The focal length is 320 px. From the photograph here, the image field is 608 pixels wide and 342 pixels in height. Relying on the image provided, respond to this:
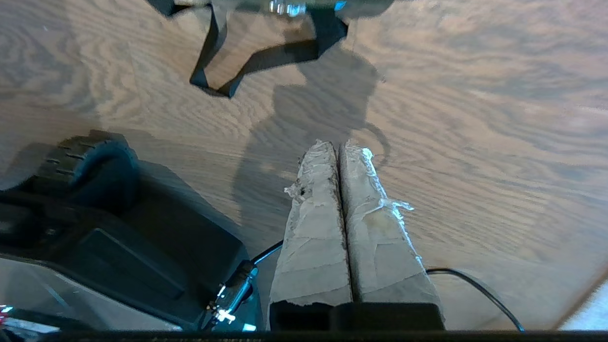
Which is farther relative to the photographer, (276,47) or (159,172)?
(159,172)

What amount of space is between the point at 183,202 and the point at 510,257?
1.880 ft

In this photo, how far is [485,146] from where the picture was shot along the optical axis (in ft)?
1.39

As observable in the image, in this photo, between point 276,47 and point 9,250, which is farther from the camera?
point 276,47

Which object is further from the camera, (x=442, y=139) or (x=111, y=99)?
(x=111, y=99)

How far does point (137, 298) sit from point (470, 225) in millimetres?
474

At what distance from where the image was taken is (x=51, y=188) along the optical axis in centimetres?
41.3

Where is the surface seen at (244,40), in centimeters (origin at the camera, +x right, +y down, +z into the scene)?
(-7.4, -16.3, 40.0)

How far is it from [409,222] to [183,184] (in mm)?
389

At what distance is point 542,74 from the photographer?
362mm

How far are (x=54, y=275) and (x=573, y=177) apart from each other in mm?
628

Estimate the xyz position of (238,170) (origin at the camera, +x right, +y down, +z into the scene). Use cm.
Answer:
(-10.6, -0.1, 51.6)

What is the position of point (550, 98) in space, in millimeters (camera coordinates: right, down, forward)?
(299, -88, 375)

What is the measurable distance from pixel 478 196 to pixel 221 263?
0.39m

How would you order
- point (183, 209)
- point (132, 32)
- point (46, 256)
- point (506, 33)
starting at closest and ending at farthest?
point (46, 256)
point (506, 33)
point (132, 32)
point (183, 209)

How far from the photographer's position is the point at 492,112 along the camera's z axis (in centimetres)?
39.6

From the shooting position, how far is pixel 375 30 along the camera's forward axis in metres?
0.37

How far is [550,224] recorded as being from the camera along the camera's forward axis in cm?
47.2

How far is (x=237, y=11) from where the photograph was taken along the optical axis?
1.252ft

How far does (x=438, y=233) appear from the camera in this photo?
517 millimetres

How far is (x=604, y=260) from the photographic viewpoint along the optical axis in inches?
19.45

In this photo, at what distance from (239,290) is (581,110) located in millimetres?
477

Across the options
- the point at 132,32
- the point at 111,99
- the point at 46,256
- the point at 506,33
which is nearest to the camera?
the point at 46,256
